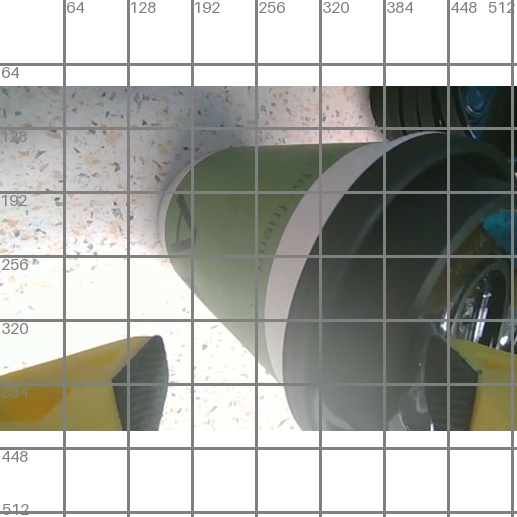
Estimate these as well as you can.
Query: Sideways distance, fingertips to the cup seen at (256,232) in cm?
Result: That's 1.0 centimeters left.
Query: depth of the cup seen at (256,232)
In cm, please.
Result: The depth is 11.4 centimeters.
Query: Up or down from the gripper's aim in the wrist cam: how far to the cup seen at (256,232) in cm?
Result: It's 1.3 centimeters up.
